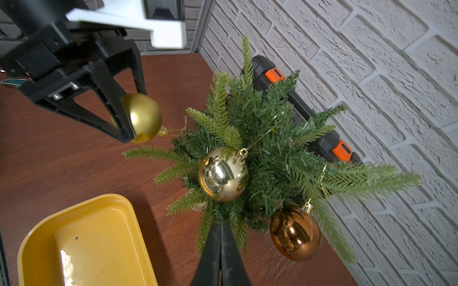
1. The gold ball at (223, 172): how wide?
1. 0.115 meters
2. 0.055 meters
2
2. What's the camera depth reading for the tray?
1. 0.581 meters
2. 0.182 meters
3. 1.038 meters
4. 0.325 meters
4
